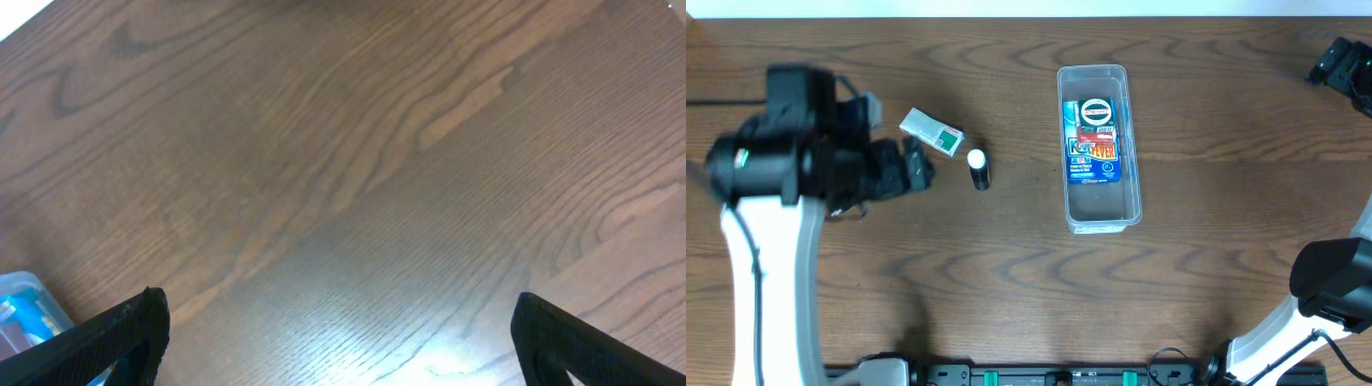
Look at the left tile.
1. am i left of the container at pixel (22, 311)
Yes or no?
No
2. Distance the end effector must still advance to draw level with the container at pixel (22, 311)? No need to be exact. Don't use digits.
Eighteen centimetres
